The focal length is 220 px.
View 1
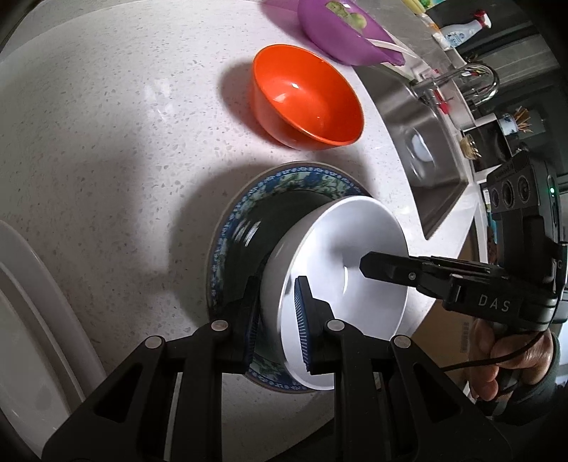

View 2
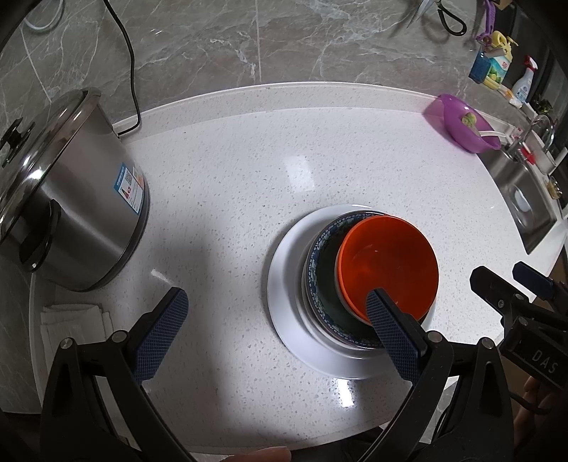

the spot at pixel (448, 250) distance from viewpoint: 182 mm
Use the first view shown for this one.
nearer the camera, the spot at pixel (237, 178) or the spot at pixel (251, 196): The spot at pixel (251, 196)
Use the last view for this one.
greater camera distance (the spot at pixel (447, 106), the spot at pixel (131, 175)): The spot at pixel (447, 106)
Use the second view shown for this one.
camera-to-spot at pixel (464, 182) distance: 222 mm
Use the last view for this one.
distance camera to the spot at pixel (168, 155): 235 mm
